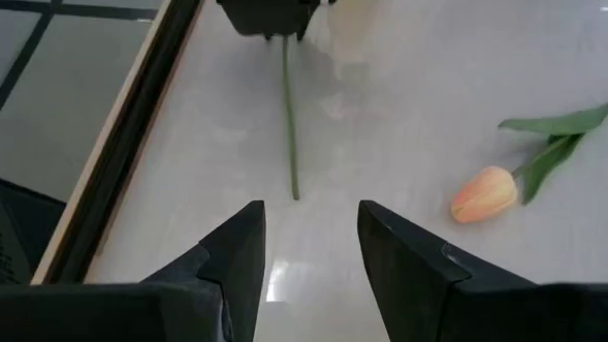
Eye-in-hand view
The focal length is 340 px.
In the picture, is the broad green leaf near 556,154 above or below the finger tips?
above
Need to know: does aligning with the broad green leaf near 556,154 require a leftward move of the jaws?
nope
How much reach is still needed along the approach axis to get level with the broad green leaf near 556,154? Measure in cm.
about 14.9 cm
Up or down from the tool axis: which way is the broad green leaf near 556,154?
down
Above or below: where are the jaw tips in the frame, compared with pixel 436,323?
above
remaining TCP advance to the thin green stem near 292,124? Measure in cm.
about 19.4 cm
